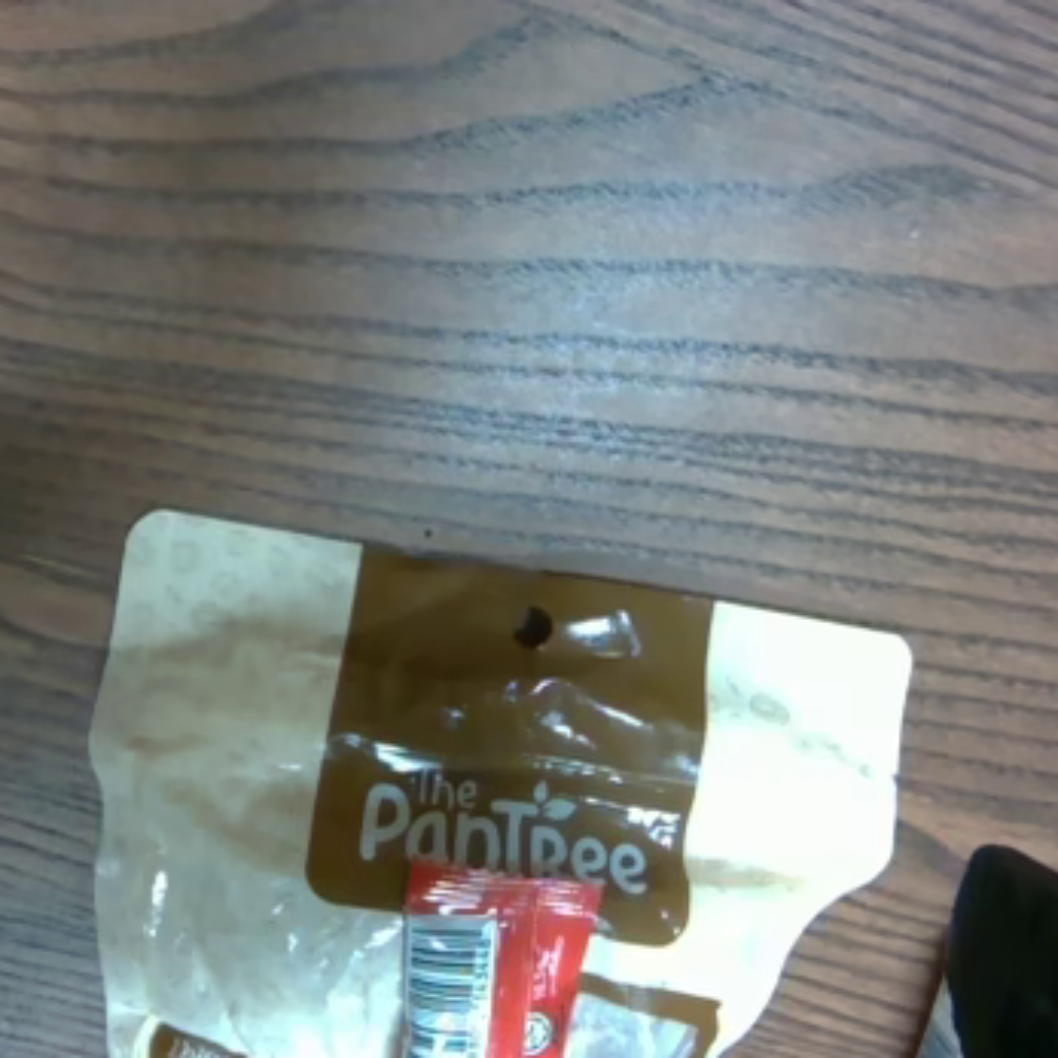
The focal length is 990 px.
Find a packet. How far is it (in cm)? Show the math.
Pixel: (382, 711)
Edge pixels: (101, 797), (818, 910)
Size in the image = sqrt((818 - 101)**2 + (910 - 797)**2) = 726 px
Real size ~ 13.9 cm
Distance = focal length * real size / size in the image = 990 * 13.9 / 726 = 19.0 cm
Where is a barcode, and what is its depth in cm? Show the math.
Pixel: (449, 940)
Edge pixels: (408, 1005), (490, 1007)
Size in the image = sqrt((490 - 408)**2 + (1007 - 1005)**2) = 82 px
Real size ~ 1.4 cm
Distance = focal length * real size / size in the image = 990 * 1.4 / 82 = 16.9 cm
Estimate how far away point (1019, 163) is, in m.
0.183
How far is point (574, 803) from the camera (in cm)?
18.1
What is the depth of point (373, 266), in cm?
18.0
